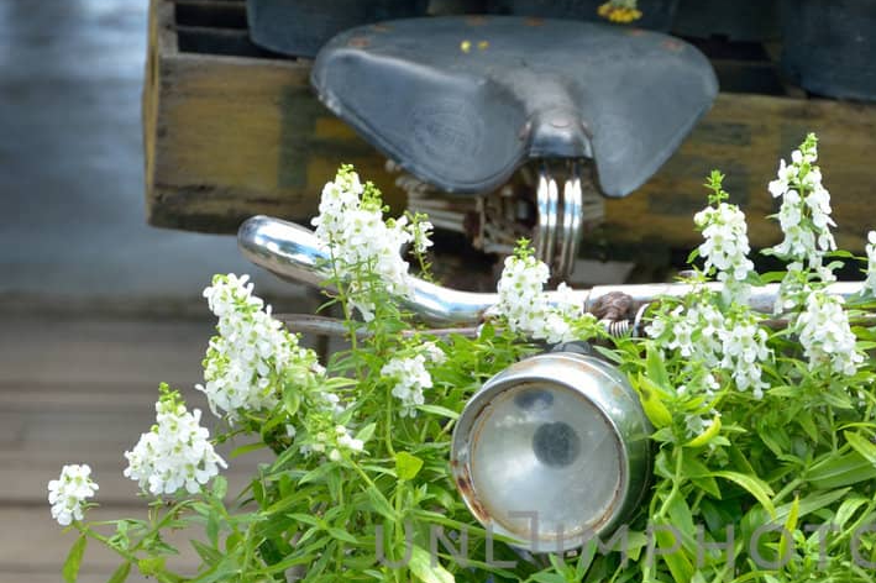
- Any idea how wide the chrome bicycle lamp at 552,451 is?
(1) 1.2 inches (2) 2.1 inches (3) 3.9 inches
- (3) 3.9 inches
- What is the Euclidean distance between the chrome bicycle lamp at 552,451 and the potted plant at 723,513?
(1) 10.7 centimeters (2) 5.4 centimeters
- (1) 10.7 centimeters
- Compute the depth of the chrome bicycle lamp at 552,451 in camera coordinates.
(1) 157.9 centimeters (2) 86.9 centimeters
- (1) 157.9 centimeters
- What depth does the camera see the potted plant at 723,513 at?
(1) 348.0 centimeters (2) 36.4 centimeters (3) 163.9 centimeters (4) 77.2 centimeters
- (3) 163.9 centimeters
